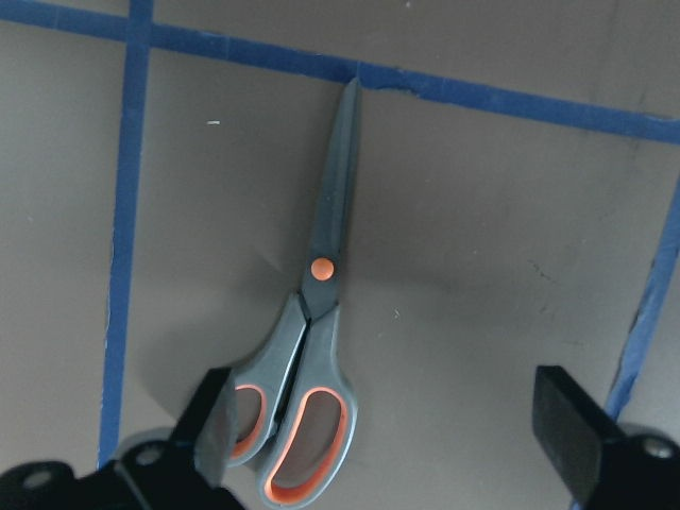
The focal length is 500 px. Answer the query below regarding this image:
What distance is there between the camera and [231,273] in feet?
0.739

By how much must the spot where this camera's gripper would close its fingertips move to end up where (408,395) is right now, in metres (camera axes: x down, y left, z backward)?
(0.029, -0.017, -0.078)

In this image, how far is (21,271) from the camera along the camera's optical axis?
22.7 cm

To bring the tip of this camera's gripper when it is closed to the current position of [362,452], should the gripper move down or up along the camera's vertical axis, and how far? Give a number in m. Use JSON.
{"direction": "down", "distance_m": 0.059}

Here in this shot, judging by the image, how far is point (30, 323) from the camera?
23.3 cm

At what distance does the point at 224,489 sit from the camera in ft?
0.258

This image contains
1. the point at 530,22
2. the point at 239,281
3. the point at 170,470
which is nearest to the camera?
the point at 170,470

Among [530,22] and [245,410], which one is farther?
[245,410]

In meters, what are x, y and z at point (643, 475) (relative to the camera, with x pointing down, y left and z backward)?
(0.040, -0.053, -0.088)

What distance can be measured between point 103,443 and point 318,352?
0.121m

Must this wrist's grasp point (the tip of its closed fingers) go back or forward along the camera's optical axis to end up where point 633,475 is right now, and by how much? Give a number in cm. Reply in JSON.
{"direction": "back", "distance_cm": 7.2}

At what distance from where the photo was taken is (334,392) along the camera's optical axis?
22.7 cm

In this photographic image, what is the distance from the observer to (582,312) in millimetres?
225

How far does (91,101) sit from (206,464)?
0.166 meters

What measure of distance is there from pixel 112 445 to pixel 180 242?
0.111m

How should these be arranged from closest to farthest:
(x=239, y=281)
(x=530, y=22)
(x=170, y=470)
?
(x=170, y=470), (x=530, y=22), (x=239, y=281)

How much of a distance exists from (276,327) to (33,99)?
142 millimetres

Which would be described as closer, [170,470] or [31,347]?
[170,470]

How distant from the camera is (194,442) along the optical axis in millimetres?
108

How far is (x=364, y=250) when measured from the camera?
222 millimetres

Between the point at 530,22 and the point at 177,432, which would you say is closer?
the point at 177,432

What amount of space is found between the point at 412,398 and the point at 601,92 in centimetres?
15.8

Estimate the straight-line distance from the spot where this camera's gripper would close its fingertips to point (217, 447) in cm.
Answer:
5.7

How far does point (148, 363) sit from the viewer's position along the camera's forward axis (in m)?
0.236

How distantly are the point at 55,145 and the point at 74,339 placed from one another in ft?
0.295

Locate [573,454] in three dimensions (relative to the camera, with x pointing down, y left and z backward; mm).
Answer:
(48, -53, -118)

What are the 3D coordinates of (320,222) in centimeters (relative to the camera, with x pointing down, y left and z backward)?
(-1.4, 1.2, -21.5)
